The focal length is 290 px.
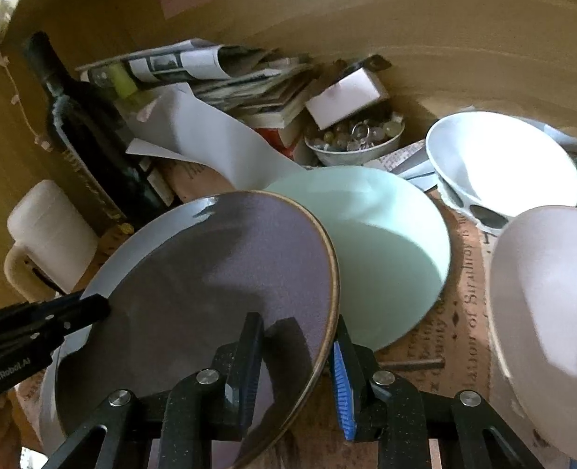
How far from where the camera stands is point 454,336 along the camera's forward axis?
147 mm

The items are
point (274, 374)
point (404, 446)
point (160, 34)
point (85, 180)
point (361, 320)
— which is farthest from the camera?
point (160, 34)

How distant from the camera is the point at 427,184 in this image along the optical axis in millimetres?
244

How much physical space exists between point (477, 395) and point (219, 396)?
0.244ft

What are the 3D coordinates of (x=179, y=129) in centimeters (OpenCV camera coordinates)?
(-10.6, -10.4, 25.7)

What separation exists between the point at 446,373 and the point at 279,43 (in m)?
0.367

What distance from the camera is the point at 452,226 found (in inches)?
8.24

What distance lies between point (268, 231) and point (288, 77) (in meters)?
0.178

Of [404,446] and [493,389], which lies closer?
[404,446]

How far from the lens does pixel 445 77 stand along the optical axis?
24.9 cm

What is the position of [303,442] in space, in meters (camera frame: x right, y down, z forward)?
(0.008, 0.113, 0.128)

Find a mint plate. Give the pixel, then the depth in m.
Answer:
(383, 252), 0.210 m

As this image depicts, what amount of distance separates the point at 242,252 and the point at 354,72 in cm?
20.1

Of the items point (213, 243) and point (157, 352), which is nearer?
point (157, 352)

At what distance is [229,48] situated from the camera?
236 mm

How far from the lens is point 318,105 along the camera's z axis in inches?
10.46

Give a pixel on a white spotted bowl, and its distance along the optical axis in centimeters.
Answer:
[500,162], 22.2 centimeters

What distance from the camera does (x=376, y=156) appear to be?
260 mm

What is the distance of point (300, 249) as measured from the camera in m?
0.137
